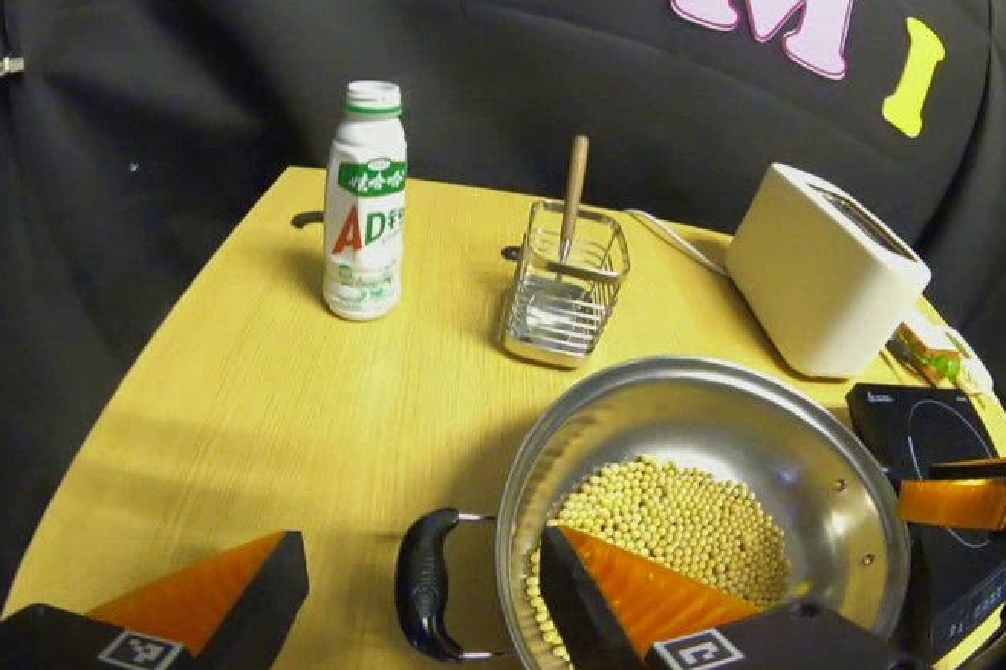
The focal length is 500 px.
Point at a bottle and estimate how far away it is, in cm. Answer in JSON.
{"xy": [366, 152], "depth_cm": 30.0}
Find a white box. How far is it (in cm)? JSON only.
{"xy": [827, 274], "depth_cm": 34.8}
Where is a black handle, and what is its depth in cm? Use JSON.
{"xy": [419, 554], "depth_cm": 17.1}
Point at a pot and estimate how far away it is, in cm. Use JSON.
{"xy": [699, 412], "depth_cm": 29.3}
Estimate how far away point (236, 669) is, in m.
0.075
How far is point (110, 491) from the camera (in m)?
0.221
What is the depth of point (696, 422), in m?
0.295
